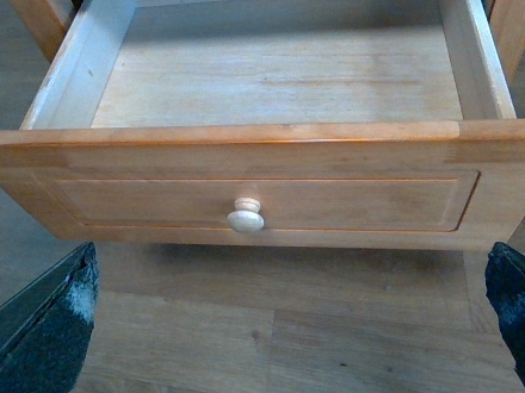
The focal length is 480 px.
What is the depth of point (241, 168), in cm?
29.4
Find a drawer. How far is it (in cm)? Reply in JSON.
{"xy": [329, 97], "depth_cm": 42.2}
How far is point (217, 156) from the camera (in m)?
0.286
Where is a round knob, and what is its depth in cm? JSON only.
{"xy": [245, 219], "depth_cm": 31.6}
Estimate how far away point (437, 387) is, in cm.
53.1
